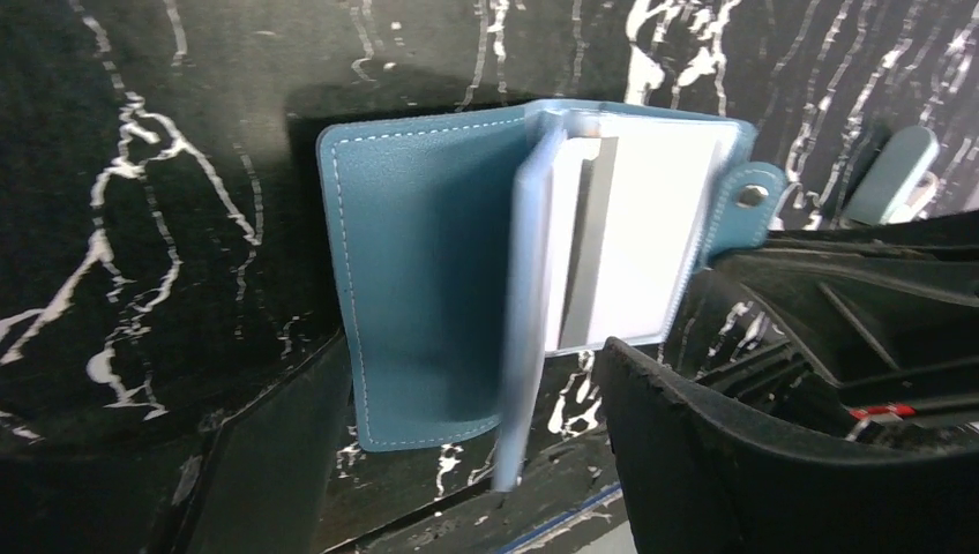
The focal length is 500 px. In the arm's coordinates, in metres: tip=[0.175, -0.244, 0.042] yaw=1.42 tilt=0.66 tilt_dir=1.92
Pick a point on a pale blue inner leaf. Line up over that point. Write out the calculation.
Pale blue inner leaf: pixel (525, 312)
Spot straight below the gripper: (472, 341)
Offset right in the picture ≈ 0.007 m
Offset up in the picture ≈ 0.017 m
Picture right, in the arm's axes = (cos(yaw), sin(yaw)) = (cos(1.42), sin(1.42)) = (0.150, 0.989)
Picture up, in the arm's axes = (-sin(yaw), cos(yaw)) = (-0.989, 0.150)
Move = offset right × picture right + offset up × picture up = 0.007 × (0.150, 0.989) + 0.017 × (-0.989, 0.150) = (-0.016, 0.009) m
New position = tip + move = (0.175, -0.244) + (-0.016, 0.009) = (0.159, -0.235) m
Length of the move = √((-0.016)² + 0.009²) = 0.018 m
Already lined up (within 0.02 m)? 0.018 < 0.02, so yes
